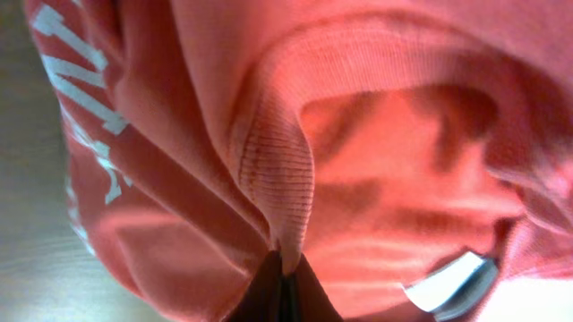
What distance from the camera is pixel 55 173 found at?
186 millimetres

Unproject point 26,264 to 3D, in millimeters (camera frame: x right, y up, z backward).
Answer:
(-226, -91, -252)

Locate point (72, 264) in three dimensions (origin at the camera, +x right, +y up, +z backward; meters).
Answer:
(-0.177, -0.088, -0.241)

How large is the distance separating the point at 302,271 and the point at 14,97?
0.185 metres

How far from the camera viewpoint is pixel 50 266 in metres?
0.249

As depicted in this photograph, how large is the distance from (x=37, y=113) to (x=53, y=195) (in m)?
0.065

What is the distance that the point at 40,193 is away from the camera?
0.652 ft

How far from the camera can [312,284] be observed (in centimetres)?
6.9

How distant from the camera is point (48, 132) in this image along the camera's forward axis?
16.9cm

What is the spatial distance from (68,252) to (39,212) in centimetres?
4.3

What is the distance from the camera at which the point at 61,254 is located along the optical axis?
0.773ft

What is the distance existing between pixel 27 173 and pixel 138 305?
14.7 cm

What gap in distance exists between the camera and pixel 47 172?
0.186 metres

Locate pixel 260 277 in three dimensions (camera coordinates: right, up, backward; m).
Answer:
(-0.006, -0.030, -0.073)

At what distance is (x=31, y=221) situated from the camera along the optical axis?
218 mm

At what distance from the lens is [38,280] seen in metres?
0.265
